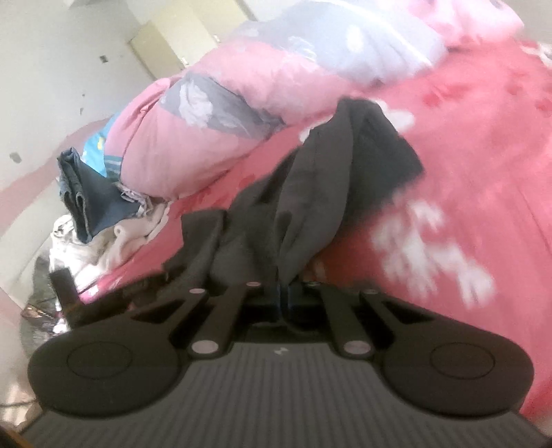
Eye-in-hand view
Give me the range from the camera to the point at (223, 119). I need it in meters. Format: JSON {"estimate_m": 0.533}
The point at (223, 119) to the point at (134, 85), how far, in meters? Format: JSON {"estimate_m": 2.013}
Can you estimate how far the point at (112, 179) is from the point at (439, 168), in meters? Format: JSON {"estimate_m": 0.746}
Give an estimate of the distance between the point at (289, 62) and the point at (400, 269). I need it in meters. Format: JSON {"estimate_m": 0.441}
The point at (112, 179) and the point at (434, 280): which of them is farther from the lens? Format: JSON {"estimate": "point at (112, 179)"}
